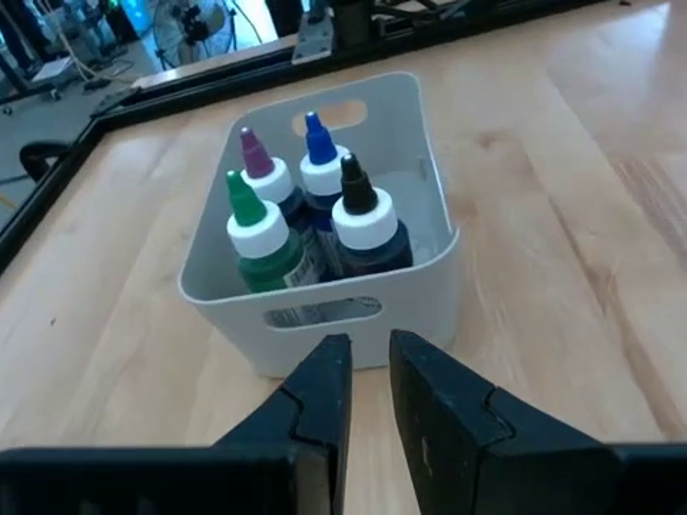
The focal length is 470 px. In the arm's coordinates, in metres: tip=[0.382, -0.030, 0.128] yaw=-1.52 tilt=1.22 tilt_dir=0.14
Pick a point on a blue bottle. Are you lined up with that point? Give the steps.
Blue bottle: pixel (321, 163)
Spot straight below the gripper: below the image
Gap right in the image ≈ -0.018 m
Gap up in the image ≈ 0.141 m
Image right, in the arm's axes = (cos(yaw), sin(yaw)) = (cos(-1.52), sin(-1.52)) = (0.051, -0.999)
Image up, in the arm's axes = (-sin(yaw), cos(yaw)) = (0.999, 0.051)
Move = gap right · image right + gap up · image up = -0.018 · (0.051, -0.999) + 0.141 · (0.999, 0.051) = (0.140, 0.025) m
New position = tip + move = (0.382, -0.030) + (0.140, 0.025) = (0.522, -0.005) m
Length of the move = √(0.140² + 0.025²) = 0.142 m
Lined up (within 0.02 m)? 0.142 ≥ 0.02, so no
